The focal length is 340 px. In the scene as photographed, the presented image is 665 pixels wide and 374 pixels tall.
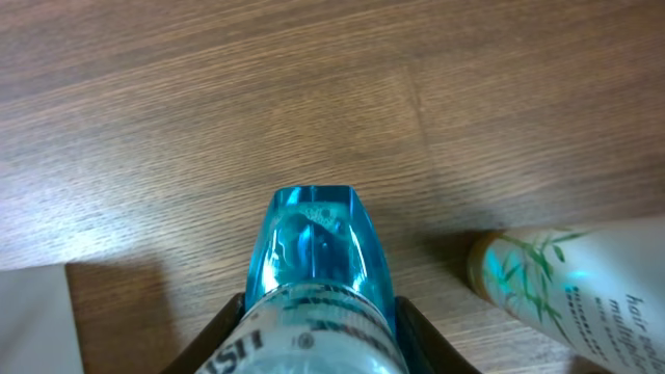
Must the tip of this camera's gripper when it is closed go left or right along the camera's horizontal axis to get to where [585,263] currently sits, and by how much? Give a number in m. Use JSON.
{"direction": "right", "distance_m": 0.086}

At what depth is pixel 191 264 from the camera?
0.212 meters

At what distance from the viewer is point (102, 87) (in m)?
0.229

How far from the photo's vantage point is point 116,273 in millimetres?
212

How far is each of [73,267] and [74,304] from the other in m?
0.023

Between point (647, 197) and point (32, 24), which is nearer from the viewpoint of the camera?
point (647, 197)

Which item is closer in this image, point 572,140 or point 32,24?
point 572,140

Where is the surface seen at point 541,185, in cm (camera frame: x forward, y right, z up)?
(21.0, 13.4, 0.0)

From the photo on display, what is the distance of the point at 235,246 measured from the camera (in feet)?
0.696

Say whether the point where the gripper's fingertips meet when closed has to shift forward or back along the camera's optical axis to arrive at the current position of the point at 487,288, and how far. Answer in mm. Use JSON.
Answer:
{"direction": "forward", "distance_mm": 81}

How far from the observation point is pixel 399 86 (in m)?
0.222

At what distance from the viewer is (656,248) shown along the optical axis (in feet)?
0.308

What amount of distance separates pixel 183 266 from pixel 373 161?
0.137 meters

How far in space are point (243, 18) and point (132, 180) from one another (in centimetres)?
13.3

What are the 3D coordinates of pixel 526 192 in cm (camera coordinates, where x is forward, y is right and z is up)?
(21.0, 12.4, -0.4)

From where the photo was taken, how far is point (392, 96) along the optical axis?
221mm

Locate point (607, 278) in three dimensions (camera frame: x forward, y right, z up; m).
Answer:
(0.102, 0.085, -0.028)

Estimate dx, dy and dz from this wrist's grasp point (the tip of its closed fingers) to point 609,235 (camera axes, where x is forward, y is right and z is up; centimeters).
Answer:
(1.7, 9.4, 1.8)

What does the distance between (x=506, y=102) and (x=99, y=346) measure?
30.1cm

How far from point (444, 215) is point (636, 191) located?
0.396ft

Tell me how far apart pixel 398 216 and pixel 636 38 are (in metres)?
0.197

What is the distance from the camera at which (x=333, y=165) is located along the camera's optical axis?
0.216 metres

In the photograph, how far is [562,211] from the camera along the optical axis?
0.682 feet

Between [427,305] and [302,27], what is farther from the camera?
[302,27]

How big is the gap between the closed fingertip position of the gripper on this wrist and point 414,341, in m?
0.033
